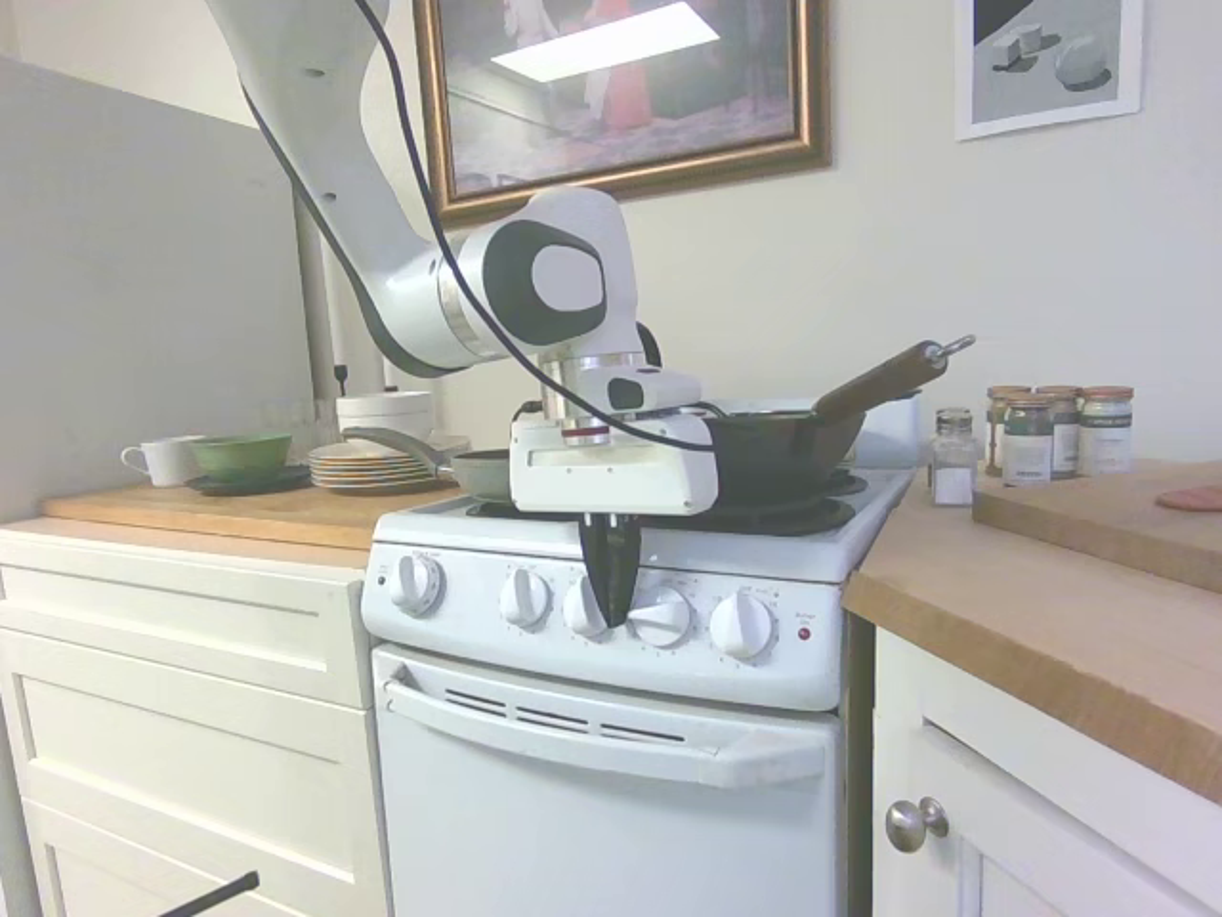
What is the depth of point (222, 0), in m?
0.414
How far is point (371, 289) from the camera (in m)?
0.557
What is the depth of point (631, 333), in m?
0.595
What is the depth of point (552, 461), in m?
0.640
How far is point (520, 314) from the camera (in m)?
0.497
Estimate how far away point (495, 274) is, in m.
0.489
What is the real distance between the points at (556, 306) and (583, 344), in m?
0.067
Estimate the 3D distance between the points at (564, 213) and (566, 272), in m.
0.064
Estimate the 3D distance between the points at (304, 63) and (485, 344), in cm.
19.4
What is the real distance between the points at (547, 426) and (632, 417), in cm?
10.1
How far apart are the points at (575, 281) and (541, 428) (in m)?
0.157
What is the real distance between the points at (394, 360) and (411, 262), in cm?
7.7
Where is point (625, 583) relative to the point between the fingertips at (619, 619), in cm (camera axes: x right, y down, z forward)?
0.5, -3.3, -1.5
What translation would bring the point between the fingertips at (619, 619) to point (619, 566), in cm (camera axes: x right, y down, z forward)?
0.0, -4.8, -2.3
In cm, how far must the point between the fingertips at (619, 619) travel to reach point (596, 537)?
7.3
